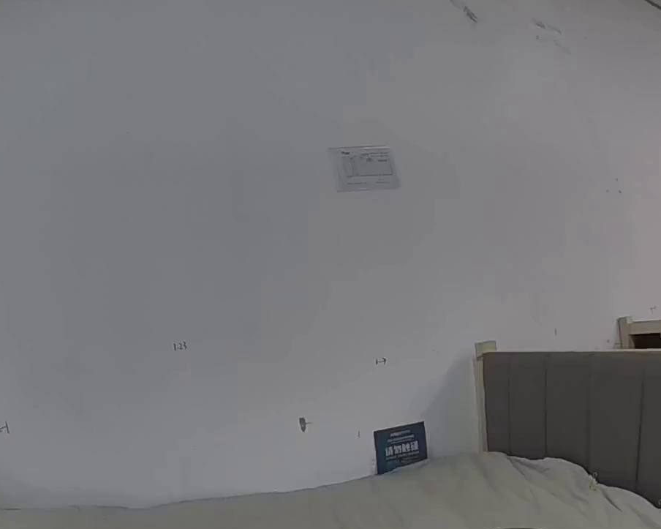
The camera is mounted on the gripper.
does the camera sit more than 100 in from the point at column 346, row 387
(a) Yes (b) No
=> (b)
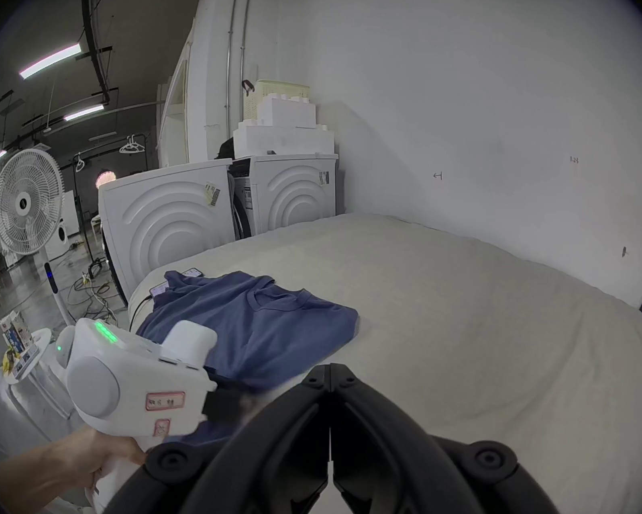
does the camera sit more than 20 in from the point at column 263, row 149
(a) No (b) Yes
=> (b)
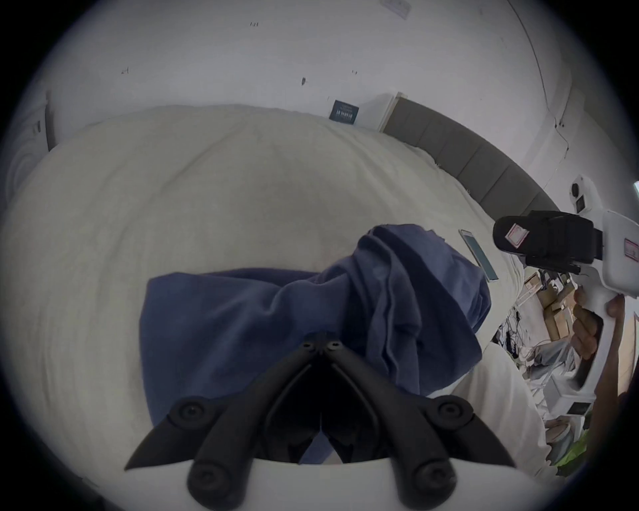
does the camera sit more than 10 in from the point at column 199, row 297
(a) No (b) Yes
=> (a)
